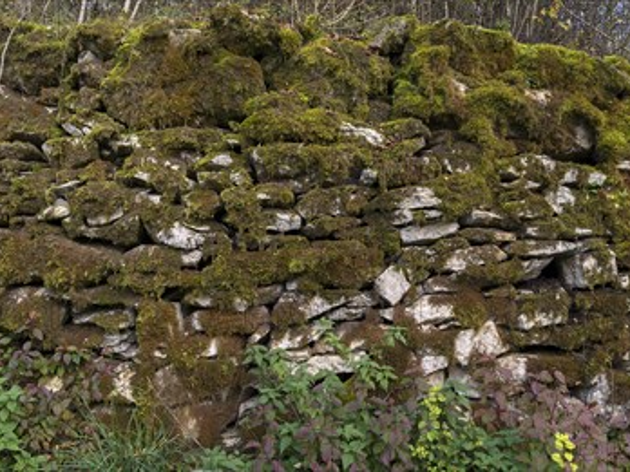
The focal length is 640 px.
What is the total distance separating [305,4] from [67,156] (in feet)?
10.7

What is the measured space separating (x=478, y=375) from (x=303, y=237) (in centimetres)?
124

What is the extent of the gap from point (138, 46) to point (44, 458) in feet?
8.09

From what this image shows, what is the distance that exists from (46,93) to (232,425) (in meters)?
2.51

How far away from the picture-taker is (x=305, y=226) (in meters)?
3.67

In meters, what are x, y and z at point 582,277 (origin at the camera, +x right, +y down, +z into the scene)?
(1.70, 0.27, 3.94)

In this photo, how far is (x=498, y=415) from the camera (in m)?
3.36

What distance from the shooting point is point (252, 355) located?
3.37m

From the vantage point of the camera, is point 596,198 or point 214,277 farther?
point 596,198

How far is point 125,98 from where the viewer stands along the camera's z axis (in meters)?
4.11

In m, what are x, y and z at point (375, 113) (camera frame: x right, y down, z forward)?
(0.40, -0.80, 4.19)

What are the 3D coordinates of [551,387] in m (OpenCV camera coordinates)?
(1.42, 0.92, 3.75)

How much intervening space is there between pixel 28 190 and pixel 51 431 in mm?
1401

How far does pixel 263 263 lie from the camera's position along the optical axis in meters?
3.54

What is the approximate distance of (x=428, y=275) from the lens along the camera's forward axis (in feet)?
12.2

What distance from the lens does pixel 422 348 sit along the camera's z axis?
3581 millimetres

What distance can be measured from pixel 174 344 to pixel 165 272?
1.26 feet

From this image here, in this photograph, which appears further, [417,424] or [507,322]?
[507,322]

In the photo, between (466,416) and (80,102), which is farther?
(80,102)

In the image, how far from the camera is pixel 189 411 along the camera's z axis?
3.40 meters

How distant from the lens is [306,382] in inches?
125
